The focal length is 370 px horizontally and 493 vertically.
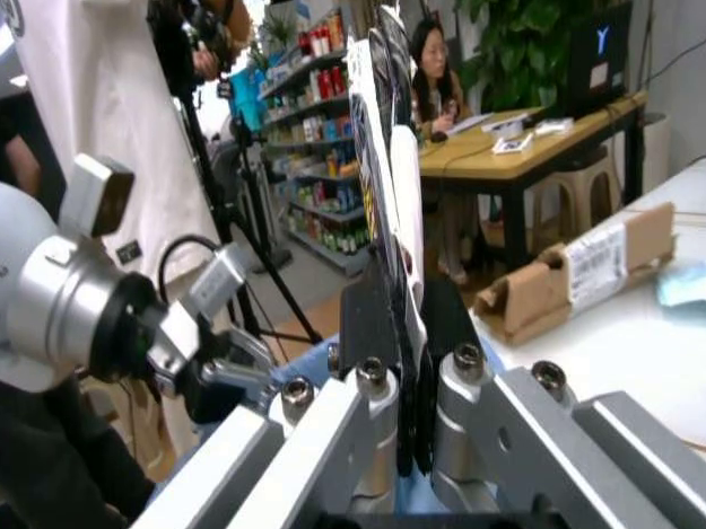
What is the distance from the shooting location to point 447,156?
1466 millimetres

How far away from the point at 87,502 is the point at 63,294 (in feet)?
3.710

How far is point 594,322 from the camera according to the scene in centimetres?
42.8

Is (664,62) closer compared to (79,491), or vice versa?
(79,491)

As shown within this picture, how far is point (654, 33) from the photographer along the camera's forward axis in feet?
6.867

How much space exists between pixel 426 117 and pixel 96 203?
1.917 meters

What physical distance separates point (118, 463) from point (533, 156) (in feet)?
5.152

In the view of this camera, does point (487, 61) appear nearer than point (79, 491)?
No

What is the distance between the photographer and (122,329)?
0.305 m

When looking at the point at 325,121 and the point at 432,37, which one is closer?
the point at 432,37

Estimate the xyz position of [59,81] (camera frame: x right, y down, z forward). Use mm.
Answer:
(-567, -265, 700)

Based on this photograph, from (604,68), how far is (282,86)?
2.799 meters

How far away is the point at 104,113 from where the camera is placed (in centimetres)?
74.0

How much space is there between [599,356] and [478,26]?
261.0cm

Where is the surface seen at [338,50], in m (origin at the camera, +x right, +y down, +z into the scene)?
(-0.106, -1.164, 2.653)

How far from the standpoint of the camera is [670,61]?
2.065m

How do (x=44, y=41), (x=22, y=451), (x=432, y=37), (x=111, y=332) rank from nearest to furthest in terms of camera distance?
1. (x=111, y=332)
2. (x=44, y=41)
3. (x=22, y=451)
4. (x=432, y=37)

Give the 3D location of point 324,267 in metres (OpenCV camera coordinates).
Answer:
(-0.250, 0.022, 3.260)

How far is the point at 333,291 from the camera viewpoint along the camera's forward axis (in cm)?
279.8

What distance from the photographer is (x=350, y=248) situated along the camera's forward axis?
2969mm

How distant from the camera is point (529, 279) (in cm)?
40.1

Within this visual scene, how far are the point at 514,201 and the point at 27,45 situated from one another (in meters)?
1.217

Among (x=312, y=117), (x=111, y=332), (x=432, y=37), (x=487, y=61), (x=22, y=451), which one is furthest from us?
(x=312, y=117)
